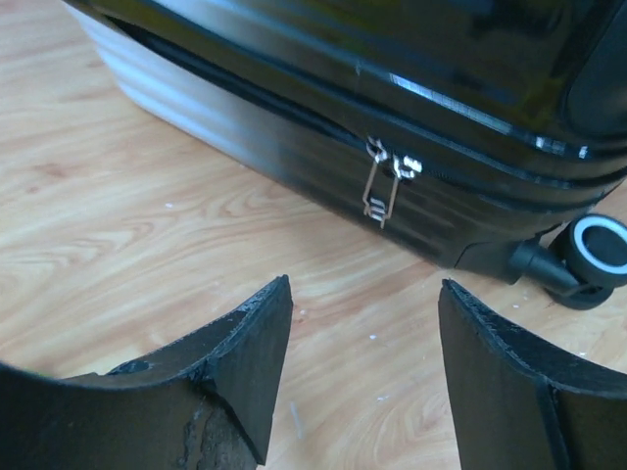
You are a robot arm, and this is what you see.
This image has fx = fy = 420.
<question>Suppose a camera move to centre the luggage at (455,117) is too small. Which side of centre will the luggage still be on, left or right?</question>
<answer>right</answer>
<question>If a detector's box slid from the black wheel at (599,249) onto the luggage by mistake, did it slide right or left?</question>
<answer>left</answer>
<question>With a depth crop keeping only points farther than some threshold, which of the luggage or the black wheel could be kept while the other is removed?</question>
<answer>the black wheel</answer>
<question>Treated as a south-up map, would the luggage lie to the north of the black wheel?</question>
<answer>no</answer>
